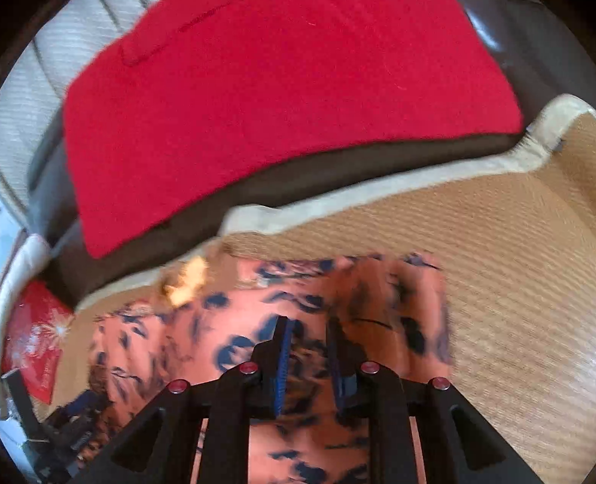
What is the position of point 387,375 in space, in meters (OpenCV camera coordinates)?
(0.032, 0.046, 0.068)

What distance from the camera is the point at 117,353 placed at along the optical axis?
0.641ft

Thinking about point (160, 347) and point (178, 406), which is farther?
point (160, 347)

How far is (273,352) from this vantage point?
0.089m

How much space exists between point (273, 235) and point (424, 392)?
22.5 cm

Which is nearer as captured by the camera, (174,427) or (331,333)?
(174,427)

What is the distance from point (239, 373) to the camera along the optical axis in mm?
72

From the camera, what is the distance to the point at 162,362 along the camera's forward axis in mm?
186

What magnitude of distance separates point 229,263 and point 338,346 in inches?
5.82

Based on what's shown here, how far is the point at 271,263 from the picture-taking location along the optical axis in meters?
0.200

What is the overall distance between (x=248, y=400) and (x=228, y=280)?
147mm

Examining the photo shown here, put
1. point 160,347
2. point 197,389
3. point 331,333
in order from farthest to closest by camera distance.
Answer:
1. point 160,347
2. point 331,333
3. point 197,389

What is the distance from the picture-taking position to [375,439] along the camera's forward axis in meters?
0.043

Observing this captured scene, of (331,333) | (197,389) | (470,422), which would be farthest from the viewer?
(331,333)

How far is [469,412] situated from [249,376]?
0.076 m

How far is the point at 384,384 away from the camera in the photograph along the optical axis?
6.4cm

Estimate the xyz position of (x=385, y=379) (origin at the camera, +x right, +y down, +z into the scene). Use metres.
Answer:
(0.030, 0.047, 0.066)

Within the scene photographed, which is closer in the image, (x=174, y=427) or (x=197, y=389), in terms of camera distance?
(x=174, y=427)

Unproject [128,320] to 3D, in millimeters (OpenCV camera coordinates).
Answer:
(-205, 90, 216)

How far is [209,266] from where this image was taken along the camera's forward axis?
224 millimetres

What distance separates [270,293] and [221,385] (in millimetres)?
114

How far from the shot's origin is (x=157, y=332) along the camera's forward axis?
0.208 meters
